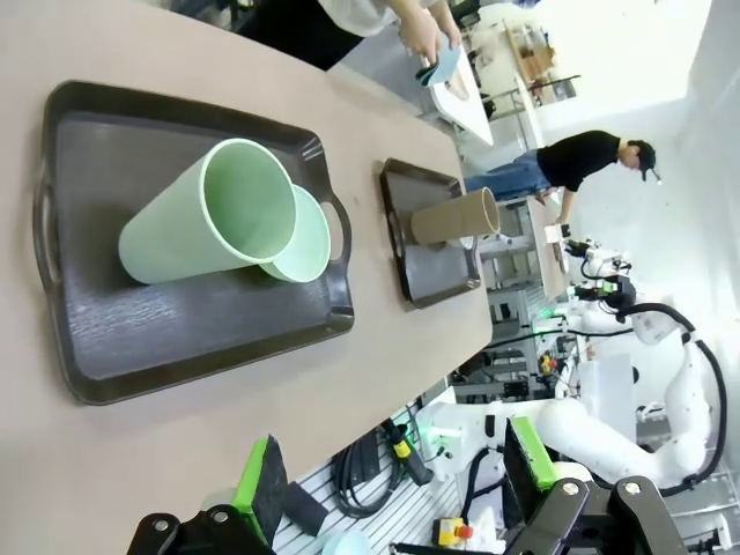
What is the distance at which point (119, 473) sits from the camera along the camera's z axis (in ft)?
0.977

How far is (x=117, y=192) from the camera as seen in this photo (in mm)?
337

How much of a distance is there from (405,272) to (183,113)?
0.454 m

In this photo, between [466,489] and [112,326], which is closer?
[112,326]

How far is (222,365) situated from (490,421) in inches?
30.14

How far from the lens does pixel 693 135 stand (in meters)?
3.172

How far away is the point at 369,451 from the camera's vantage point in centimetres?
81.3

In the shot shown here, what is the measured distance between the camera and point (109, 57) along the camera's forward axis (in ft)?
1.085

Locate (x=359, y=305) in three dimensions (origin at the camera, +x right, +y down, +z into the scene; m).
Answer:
(-0.018, 0.032, 0.642)

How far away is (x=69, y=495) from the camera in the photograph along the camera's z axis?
0.252 m

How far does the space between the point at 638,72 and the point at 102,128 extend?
446.9 cm

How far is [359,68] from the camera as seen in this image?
8.488 feet

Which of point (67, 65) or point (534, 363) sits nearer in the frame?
point (67, 65)

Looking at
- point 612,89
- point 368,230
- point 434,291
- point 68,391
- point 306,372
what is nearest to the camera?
point 68,391

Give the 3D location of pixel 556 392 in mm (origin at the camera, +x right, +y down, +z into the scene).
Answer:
(1103, 640, 2282)

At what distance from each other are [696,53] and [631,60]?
75.5cm

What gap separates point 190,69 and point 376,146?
412 millimetres

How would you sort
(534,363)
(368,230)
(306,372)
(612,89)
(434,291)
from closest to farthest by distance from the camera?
(306,372) → (368,230) → (434,291) → (534,363) → (612,89)

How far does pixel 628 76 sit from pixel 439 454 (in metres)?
4.062

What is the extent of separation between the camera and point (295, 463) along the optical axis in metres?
0.478

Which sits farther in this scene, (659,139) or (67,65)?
(659,139)

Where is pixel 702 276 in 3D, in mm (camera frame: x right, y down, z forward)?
(3409, -80, 3378)

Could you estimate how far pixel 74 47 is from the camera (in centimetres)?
29.5
